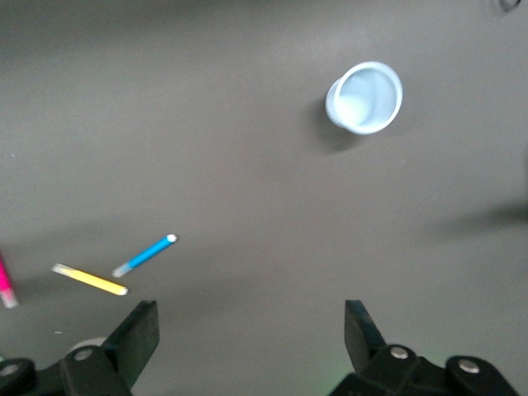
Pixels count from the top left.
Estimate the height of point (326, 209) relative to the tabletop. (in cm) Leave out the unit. 0.0
